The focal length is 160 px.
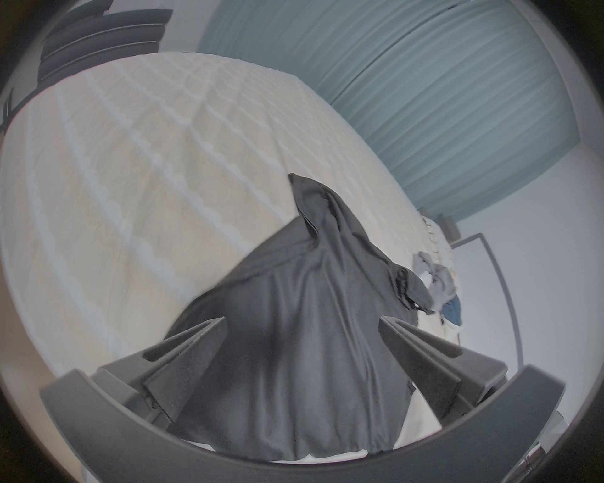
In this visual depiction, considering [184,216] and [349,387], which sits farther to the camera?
[349,387]

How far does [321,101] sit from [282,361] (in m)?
1.18

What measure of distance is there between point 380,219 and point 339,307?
0.34m

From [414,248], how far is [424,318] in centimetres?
30.0

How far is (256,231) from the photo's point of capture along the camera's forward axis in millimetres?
190

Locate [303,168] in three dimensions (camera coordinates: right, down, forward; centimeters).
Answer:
(0.5, -14.4, 30.6)

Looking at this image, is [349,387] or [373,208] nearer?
[349,387]

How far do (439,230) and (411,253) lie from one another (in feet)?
2.89

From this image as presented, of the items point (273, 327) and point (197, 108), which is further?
point (197, 108)

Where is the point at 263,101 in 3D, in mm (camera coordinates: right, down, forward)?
(-98, -372, 345)

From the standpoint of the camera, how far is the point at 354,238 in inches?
11.85

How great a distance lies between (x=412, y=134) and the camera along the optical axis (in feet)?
3.34

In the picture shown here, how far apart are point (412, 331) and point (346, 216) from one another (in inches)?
10.20

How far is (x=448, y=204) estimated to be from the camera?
1.32 meters

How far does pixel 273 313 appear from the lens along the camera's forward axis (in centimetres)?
15.9

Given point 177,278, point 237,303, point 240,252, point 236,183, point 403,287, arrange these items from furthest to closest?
1. point 403,287
2. point 236,183
3. point 240,252
4. point 237,303
5. point 177,278

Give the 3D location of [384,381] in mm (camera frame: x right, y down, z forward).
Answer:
(148, 248, 212)

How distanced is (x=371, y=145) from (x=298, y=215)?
139.0 centimetres

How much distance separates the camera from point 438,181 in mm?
1177

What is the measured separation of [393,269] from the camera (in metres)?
0.37

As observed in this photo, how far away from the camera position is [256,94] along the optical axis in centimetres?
34.3

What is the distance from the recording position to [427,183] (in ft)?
4.04

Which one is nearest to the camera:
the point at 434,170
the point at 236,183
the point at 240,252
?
the point at 240,252
